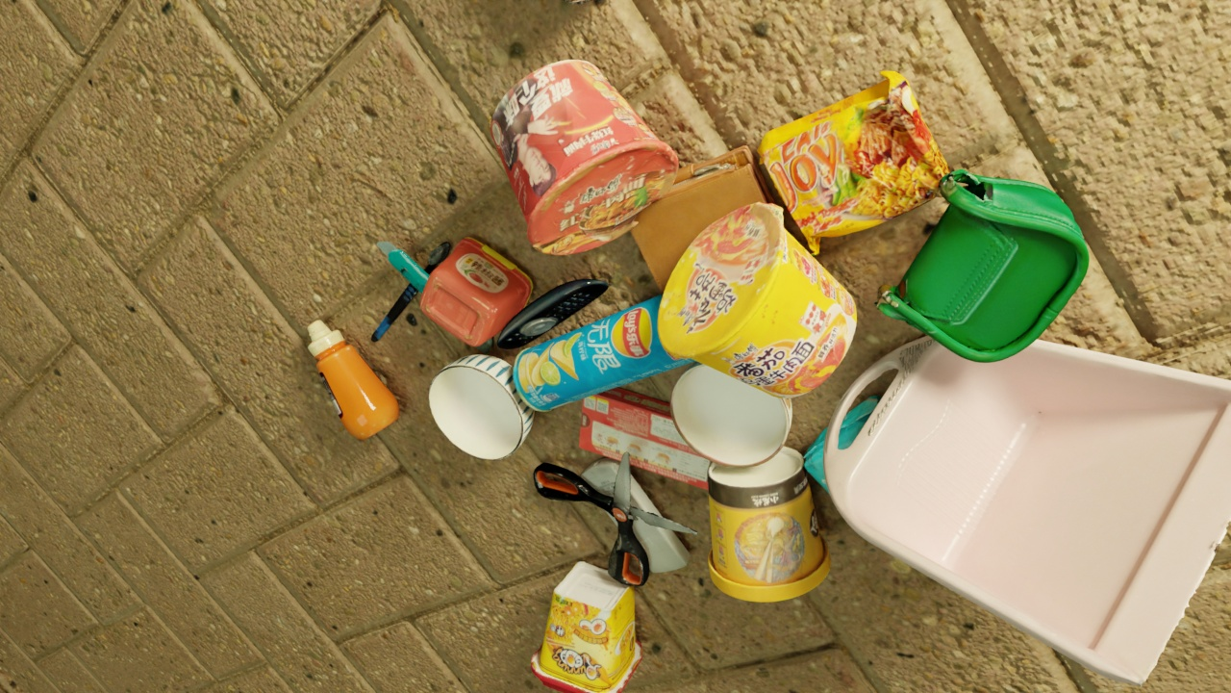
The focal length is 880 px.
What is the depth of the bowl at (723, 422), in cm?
83.0
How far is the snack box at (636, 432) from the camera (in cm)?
91.5
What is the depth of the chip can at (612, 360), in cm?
84.7
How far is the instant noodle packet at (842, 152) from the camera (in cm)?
69.5
